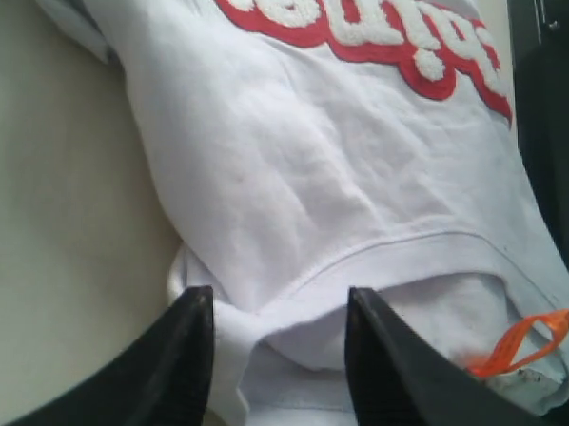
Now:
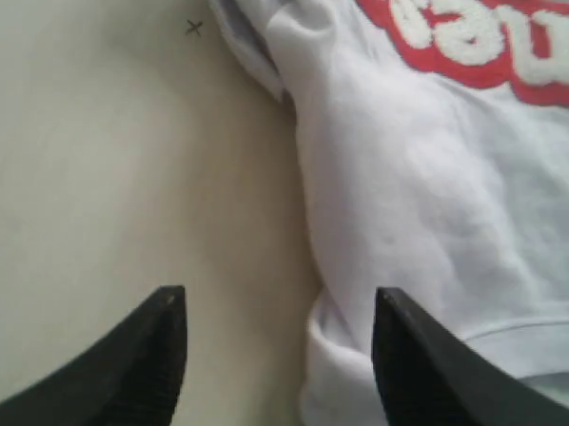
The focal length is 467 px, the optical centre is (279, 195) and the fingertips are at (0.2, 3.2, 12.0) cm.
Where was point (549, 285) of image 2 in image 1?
[389, 210]
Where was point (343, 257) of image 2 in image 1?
[194, 201]
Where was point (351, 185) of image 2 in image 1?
[189, 128]
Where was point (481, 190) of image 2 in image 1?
[316, 132]
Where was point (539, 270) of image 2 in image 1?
[379, 199]
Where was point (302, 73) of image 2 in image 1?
[121, 21]
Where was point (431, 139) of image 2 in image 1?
[263, 87]
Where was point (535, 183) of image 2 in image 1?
[362, 125]
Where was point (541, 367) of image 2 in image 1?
[399, 277]
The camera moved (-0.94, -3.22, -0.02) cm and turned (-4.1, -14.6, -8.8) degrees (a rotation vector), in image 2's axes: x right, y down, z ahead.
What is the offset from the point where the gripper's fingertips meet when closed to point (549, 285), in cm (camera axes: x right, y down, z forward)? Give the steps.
In image 1: (389, 210)
Lens distortion: small
With the camera's turn undone = (389, 210) rotated by (4.1, 14.6, 8.8) degrees = (524, 204)
Shift in y = 204 − 285 = -81 px
Pixels from centre = 204 − 195 = 9 px
Depth = (focal length × move down − pixels from centre × move ahead) / shift = (467 × (-3.22) − 9 × (-0.02)) / (-81) = (-1503.74 − (-0.18)) / (-81) = -1503.56 / (-81) = 18.6 cm
Right of the camera = (x − centre x) × depth / focal length = (549 − 279) × 18.6 / 467 = 10.8 cm
Down from the camera = (y − centre y) × depth / focal length = (285 − 195) × 18.6 / 467 = 3.6 cm
Offset = (right, down, depth) − fingertips = (10.8, 3.6, 18.6) − (0.2, 3.2, 12.0) = (10.6, 0.4, 6.6) cm
Is that point where the fingertips would close? no
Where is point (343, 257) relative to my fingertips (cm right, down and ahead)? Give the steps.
In image 1: (194, 201)
Lens distortion: small
With the camera's turn undone = (194, 201) rotated by (4.1, 14.6, 8.8) degrees = (316, 164)
Shift in y = 164 − 257 = -93 px
Pixels from centre = 164 − 195 = -31 px
Depth = (focal length × move down − pixels from centre × move ahead) / shift = (467 × (-3.22) − (-31) × (-0.02)) / (-93) = (-1503.74 − 0.62) / (-93) = -1504.36 / (-93) = 16.2 cm
Right of the camera = (x − centre x) × depth / focal length = (343 − 279) × 16.2 / 467 = 2.2 cm
Down from the camera = (y − centre y) × depth / focal length = (257 − 195) × 16.2 / 467 = 2.2 cm
Offset = (right, down, depth) − fingertips = (2.2, 2.2, 16.2) − (0.2, 3.2, 12.0) = (2.0, -1.0, 4.2) cm
Is that point where the fingertips would close? no
